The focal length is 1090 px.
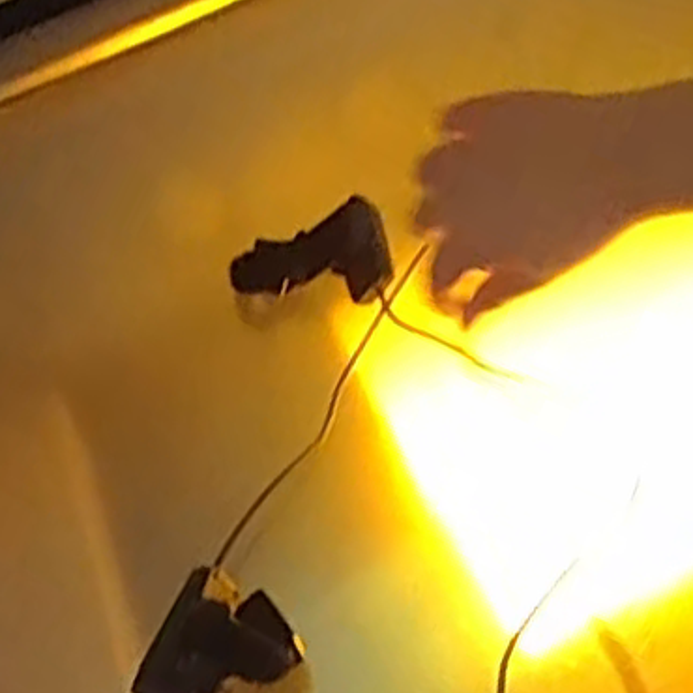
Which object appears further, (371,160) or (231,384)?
(371,160)

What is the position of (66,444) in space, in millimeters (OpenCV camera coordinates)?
(-233, 82, 904)

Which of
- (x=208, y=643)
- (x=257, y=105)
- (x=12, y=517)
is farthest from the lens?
(x=257, y=105)

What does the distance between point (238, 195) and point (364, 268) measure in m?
0.31

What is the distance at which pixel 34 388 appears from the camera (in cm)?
90.0

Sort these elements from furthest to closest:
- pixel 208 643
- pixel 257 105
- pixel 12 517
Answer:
pixel 257 105 → pixel 12 517 → pixel 208 643

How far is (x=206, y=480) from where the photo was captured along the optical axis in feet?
3.02

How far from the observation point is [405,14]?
1.04m

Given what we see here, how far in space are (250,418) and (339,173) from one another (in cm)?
24.5

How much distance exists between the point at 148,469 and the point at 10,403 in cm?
12.6

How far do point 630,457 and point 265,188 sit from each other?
1.338 feet

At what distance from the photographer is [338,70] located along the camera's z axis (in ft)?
3.28

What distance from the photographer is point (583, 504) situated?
3.314 ft

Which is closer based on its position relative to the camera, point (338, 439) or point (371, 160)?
point (338, 439)

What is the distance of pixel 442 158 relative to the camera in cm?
55.7

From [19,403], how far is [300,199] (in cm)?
30.6

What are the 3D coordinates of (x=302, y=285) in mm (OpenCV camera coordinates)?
(-28, -38, 688)

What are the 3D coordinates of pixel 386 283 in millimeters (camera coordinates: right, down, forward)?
(25, -39, 682)

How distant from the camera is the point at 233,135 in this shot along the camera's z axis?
953 mm

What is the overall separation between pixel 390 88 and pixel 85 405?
0.41 meters

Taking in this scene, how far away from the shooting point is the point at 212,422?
0.93 m

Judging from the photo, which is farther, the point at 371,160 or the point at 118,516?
the point at 371,160

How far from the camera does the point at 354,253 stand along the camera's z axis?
685mm
